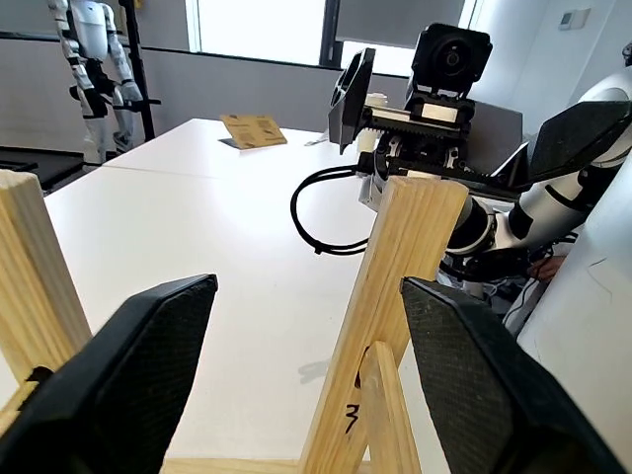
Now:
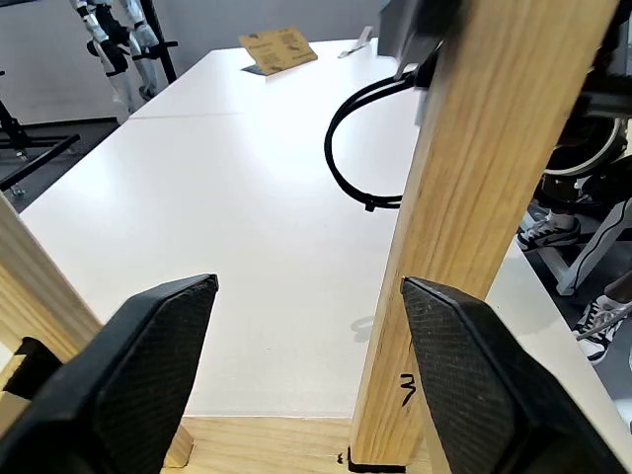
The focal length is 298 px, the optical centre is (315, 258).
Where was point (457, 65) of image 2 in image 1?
moved
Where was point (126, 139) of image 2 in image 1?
[102, 183]
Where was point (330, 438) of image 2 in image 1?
out of view
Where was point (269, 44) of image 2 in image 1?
[246, 125]
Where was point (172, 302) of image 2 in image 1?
on the gripper
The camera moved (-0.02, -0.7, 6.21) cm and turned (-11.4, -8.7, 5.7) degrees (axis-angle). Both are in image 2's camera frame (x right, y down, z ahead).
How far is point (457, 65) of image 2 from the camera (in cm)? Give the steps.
In image 1: it moved, so can't triangulate
Depth by eye ≈ 8.0 cm
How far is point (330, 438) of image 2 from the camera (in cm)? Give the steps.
In image 1: out of view, so can't triangulate
Depth by eye ≈ 20.8 cm
